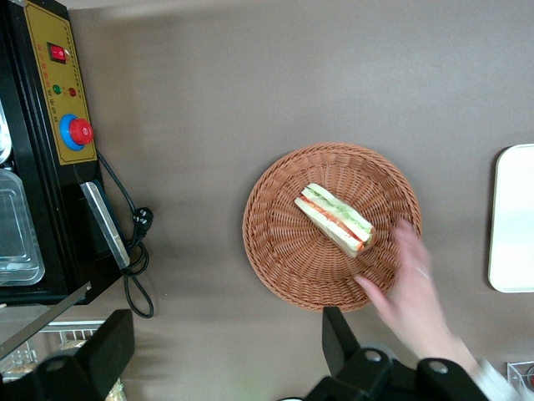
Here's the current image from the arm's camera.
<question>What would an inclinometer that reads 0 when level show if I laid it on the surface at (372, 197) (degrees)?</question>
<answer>2 degrees</answer>
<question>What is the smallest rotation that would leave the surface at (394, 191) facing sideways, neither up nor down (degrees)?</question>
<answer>30 degrees</answer>
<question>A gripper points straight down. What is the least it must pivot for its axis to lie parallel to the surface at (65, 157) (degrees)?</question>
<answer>4 degrees</answer>
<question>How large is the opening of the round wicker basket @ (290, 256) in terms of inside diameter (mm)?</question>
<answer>271 mm</answer>
